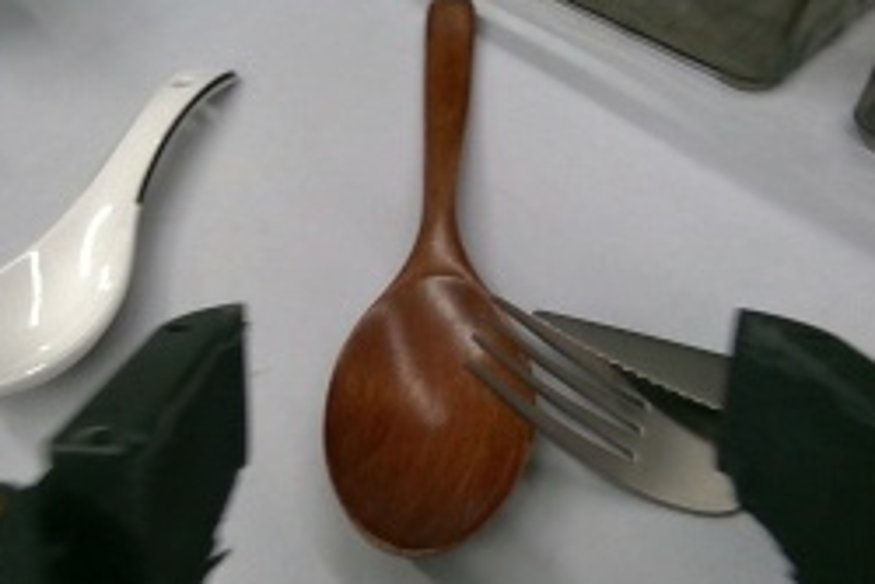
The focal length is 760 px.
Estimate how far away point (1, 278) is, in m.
0.188
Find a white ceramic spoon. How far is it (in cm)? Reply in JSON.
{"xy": [19, 326], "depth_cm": 18.0}
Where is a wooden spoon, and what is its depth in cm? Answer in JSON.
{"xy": [428, 442], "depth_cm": 14.4}
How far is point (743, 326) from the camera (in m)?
0.095
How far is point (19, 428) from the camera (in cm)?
17.5
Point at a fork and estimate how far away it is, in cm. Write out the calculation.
Position in the image: (593, 414)
Edge pixels: (579, 456), (629, 384)
Apparent span = sqrt((629 - 579)**2 + (456 - 384)**2) = 88 px
Physical span ~ 1.8 cm
Depth = focal length * physical span / apparent span = 760 * 1.8 / 88 = 15.5 cm
